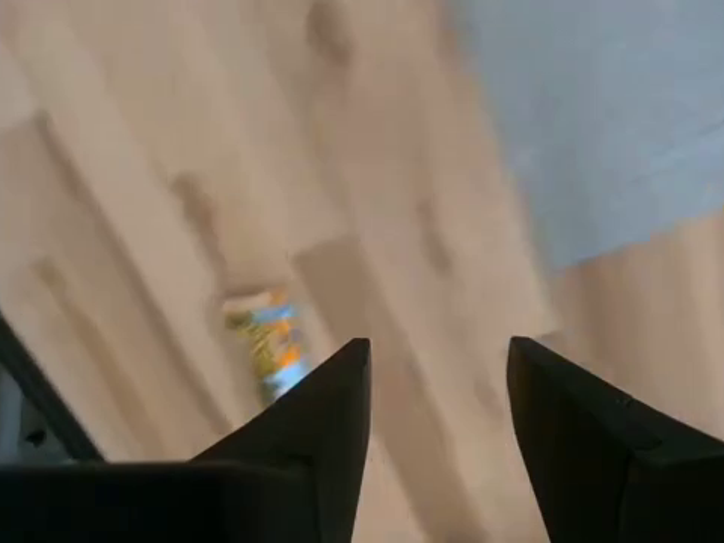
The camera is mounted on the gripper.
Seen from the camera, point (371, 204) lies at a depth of 28 centimetres.
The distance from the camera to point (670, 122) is 25 centimetres.
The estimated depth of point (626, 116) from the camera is 25 centimetres.
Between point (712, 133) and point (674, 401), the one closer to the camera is point (712, 133).
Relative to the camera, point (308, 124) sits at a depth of 26 centimetres.
